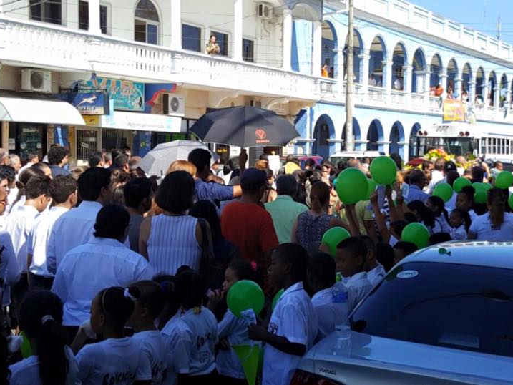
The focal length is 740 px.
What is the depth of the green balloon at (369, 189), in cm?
818.0
